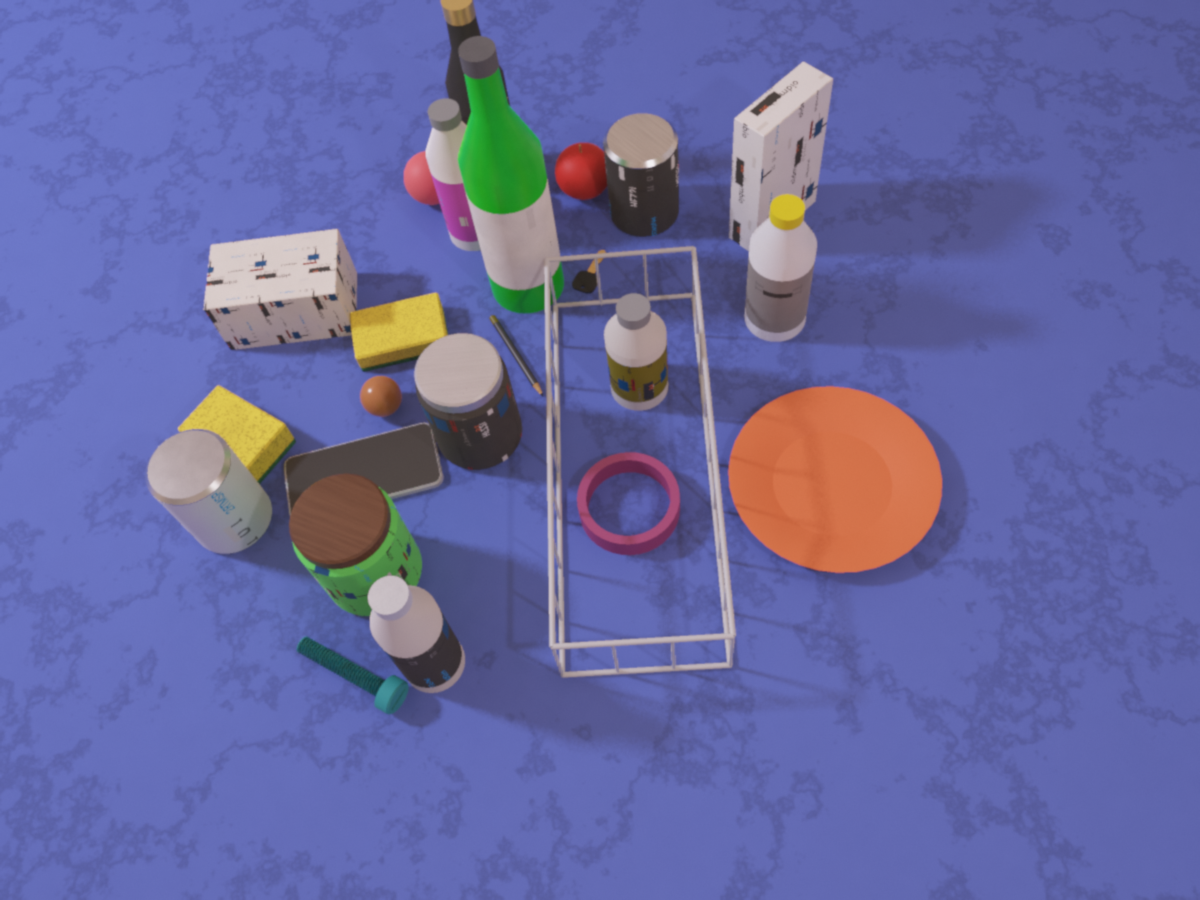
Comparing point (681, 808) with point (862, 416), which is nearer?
point (681, 808)

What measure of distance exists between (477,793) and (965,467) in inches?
20.34

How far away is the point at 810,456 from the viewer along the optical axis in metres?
0.975

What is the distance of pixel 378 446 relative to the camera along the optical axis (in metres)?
1.011

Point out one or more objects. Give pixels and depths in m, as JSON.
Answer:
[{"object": "box", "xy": [281, 289], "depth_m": 1.034}, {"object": "can", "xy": [209, 491], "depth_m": 0.886}]

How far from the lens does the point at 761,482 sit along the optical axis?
0.961 m

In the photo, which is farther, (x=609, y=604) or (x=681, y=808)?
(x=609, y=604)

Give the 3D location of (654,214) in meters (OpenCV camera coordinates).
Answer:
(0.056, -0.243, 1.088)

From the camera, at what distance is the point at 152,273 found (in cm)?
115.0

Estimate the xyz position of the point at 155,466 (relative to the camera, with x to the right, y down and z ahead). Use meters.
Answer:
(-0.378, 0.014, 0.899)

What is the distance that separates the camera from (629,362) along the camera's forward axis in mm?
947

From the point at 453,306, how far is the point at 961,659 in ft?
1.961

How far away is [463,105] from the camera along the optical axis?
105.5 cm

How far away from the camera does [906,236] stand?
1.096m

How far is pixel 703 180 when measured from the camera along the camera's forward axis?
3.789ft

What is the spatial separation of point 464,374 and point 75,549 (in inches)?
16.33

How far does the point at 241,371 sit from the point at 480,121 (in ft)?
1.245

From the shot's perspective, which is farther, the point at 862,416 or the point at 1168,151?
the point at 1168,151
